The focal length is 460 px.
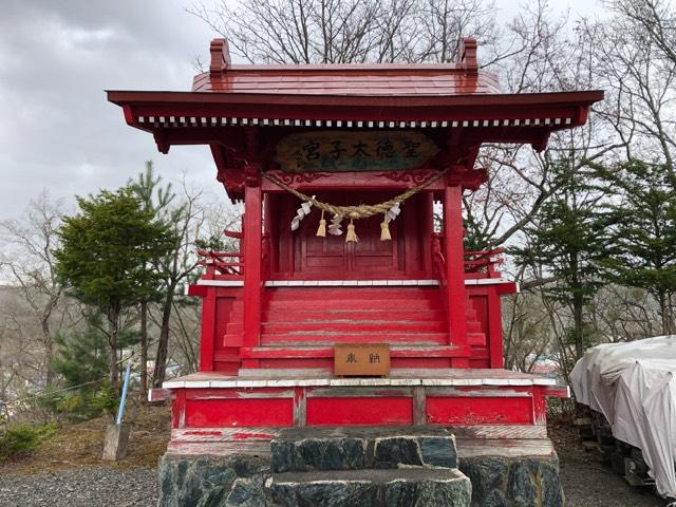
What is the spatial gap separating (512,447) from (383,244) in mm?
3684

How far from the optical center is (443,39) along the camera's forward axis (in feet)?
53.1

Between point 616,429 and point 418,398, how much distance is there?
385cm

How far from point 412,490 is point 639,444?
14.4 feet

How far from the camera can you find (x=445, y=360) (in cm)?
574

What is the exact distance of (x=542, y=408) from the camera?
4.84m

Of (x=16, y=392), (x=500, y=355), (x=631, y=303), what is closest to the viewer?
(x=500, y=355)

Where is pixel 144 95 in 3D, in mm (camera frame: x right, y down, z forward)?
(-2136, -1740, 5059)

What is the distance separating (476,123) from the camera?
17.7ft

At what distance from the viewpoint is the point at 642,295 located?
43.3ft

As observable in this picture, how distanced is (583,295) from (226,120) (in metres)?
9.39

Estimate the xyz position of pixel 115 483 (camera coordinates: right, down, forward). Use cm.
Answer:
(-333, 344, 688)

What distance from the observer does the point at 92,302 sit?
1229 cm

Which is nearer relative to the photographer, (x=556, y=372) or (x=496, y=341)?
(x=496, y=341)

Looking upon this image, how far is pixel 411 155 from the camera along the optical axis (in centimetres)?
618

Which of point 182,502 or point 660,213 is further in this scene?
point 660,213

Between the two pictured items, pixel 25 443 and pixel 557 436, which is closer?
pixel 25 443

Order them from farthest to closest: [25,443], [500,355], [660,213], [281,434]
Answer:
[660,213]
[25,443]
[500,355]
[281,434]

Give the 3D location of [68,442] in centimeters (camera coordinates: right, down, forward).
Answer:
(-555, 388, 944)

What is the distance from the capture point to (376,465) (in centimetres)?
396

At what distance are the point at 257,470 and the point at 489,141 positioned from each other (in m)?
4.80

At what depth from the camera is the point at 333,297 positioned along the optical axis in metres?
6.82

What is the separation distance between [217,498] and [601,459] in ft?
22.9
